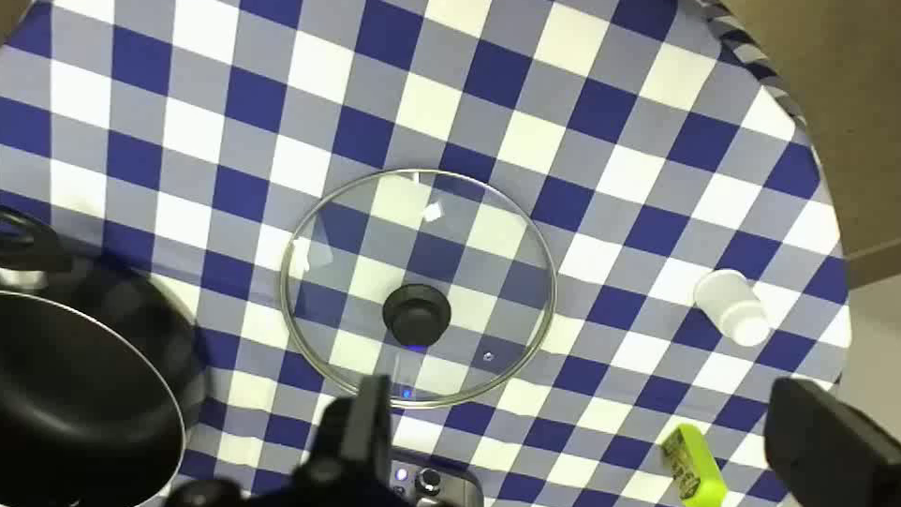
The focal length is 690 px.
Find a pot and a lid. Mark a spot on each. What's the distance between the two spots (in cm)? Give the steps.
Pot: pixel (39, 367), depth ~ 66.7 cm
Lid: pixel (419, 267), depth ~ 60.9 cm
Gap in the image plane ~ 38.1 cm
Depth gap = 66.7 - 60.9 = 5.8 cm
Total distance = sqrt(gap in the image plane**2 + depth gap**2) = sqrt(38.1**2 + 5.8**2) = 38.5 cm
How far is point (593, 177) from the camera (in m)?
0.56
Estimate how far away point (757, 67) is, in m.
0.53
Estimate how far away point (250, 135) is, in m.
0.55
